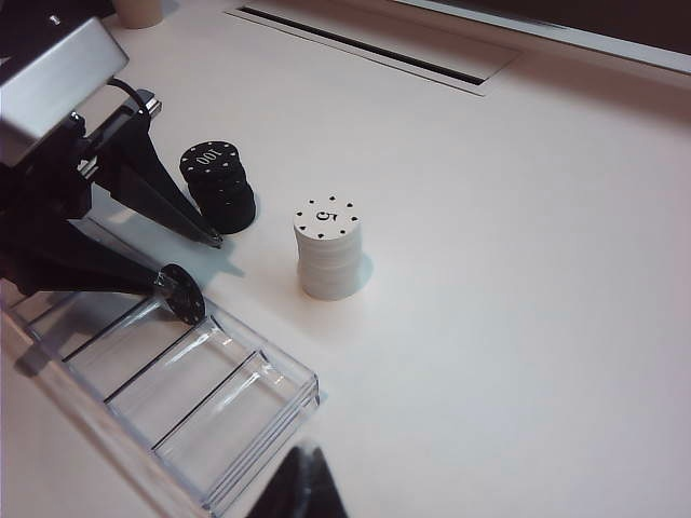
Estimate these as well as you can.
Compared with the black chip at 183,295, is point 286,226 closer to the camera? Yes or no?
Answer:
No.
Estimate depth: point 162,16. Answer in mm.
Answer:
660
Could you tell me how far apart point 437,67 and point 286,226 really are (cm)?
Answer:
28.1
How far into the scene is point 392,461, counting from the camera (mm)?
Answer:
237
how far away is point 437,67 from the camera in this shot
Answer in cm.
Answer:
52.6
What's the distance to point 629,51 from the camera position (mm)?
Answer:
523
